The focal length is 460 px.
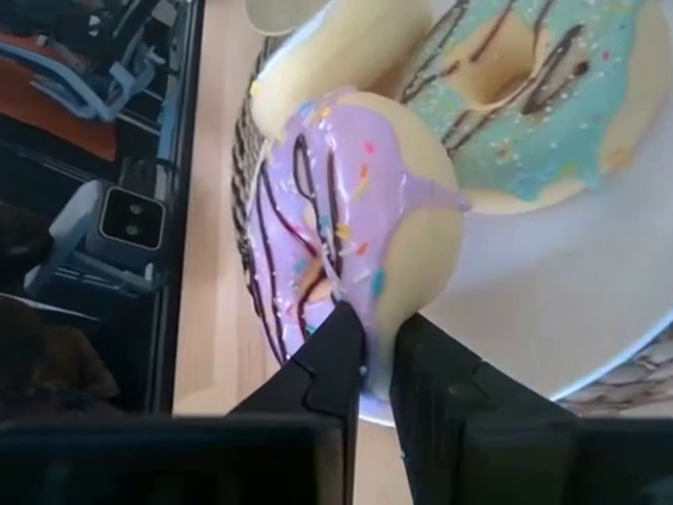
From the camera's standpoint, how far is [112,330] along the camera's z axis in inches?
29.12

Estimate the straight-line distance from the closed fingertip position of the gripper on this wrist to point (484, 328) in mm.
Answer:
54

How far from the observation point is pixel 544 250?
0.140 metres

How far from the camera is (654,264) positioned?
0.114m

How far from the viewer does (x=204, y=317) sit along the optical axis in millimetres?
287

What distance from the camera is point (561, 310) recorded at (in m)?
0.131

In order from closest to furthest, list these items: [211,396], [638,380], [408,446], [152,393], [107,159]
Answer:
[408,446] → [638,380] → [211,396] → [152,393] → [107,159]

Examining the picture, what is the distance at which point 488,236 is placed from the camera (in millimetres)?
155

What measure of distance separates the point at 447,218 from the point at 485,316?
61mm

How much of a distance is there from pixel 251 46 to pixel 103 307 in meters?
0.668

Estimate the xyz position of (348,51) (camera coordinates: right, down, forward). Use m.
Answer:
(0.004, -0.071, 0.161)

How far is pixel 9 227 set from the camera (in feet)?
2.390

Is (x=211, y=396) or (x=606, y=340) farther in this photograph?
(x=211, y=396)

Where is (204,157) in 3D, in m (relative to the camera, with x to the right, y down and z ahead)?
(-0.106, -0.076, 0.363)

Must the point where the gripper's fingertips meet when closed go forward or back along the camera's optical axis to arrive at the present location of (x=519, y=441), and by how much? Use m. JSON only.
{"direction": "back", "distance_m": 0.064}

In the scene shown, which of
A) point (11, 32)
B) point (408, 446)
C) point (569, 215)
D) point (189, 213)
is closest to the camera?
point (408, 446)

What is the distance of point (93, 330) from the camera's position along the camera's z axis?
73.7 centimetres

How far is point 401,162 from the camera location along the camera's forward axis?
98 mm

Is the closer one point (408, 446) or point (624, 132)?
point (408, 446)

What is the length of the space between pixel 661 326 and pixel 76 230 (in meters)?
0.846

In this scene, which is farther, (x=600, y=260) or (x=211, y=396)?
(x=211, y=396)

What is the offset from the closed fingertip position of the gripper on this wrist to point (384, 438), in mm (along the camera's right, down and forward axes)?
(9, 54, 67)

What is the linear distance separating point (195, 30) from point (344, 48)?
0.387 metres

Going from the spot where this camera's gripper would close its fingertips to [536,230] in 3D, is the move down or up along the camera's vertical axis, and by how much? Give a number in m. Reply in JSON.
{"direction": "up", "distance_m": 0.025}

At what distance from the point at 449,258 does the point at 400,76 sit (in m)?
0.091

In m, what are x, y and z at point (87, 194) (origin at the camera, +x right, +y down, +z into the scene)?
(-0.429, -0.100, 0.776)

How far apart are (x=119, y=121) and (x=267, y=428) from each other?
2.688 meters
